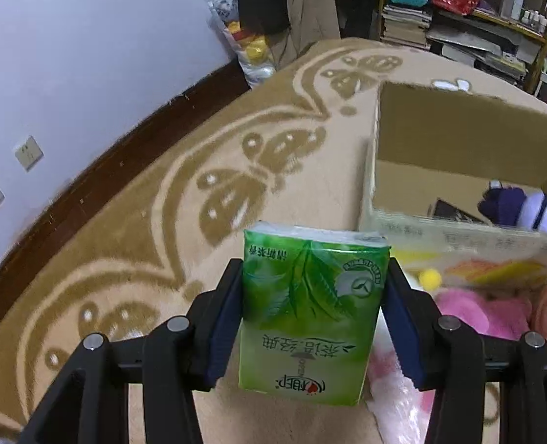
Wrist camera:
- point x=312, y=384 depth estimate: 11cm
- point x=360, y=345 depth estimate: 10cm
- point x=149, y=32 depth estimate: 87cm
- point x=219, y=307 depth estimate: 9cm
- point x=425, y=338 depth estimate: 7cm
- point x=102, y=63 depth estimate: 81cm
